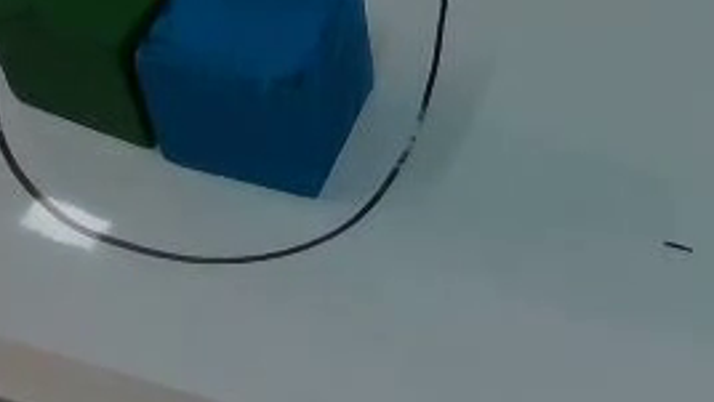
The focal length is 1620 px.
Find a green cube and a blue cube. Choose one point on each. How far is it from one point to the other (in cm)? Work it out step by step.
Green cube: pixel (70, 3), depth ≈ 46.9 cm
Blue cube: pixel (251, 57), depth ≈ 45.3 cm
Difference in the image plane ≈ 5.7 cm
Depth difference = 46.9 - 45.3 = 1.6 cm
Straight-line distance = sqrt(difference in the image plane^2 + depth difference^2) = sqrt(5.7^2 + 1.6^2) = 5.9 cm
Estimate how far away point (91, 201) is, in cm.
48.7
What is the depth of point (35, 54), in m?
0.480
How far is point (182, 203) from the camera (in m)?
0.486
